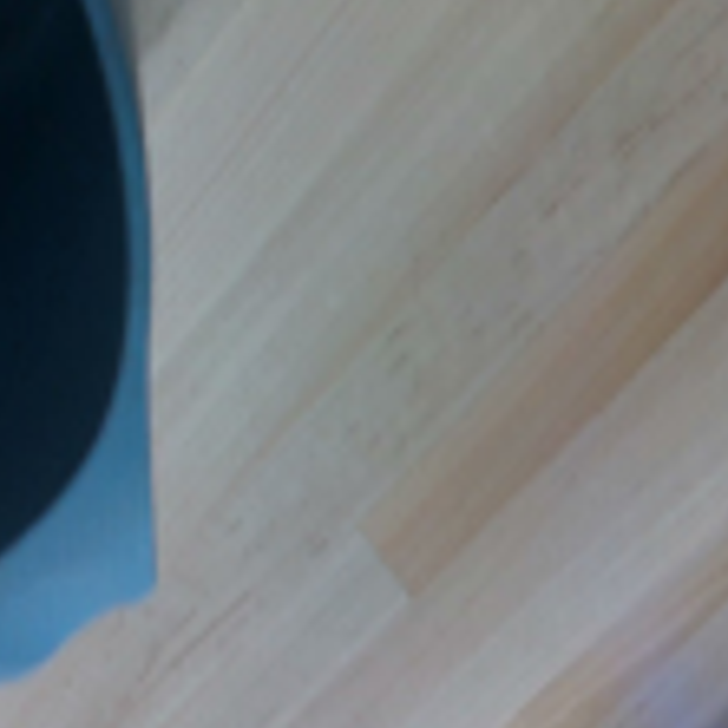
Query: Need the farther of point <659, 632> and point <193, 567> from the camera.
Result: Point <659, 632>.
